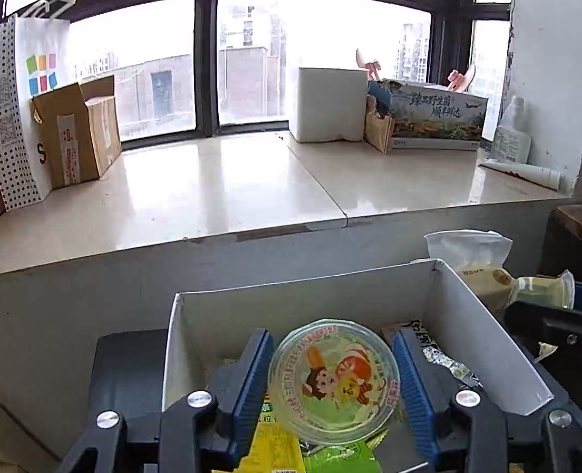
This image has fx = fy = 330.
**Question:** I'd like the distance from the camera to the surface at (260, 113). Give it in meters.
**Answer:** roughly 0.887 m

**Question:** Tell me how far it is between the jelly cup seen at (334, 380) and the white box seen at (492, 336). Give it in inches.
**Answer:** roughly 9.0 in

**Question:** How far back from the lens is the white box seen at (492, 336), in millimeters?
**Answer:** roughly 249 mm

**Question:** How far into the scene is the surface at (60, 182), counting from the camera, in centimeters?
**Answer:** roughly 57.3 cm

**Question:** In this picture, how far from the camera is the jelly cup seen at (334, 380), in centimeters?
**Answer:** roughly 10.6 cm

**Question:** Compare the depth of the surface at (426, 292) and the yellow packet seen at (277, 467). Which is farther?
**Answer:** the surface at (426, 292)

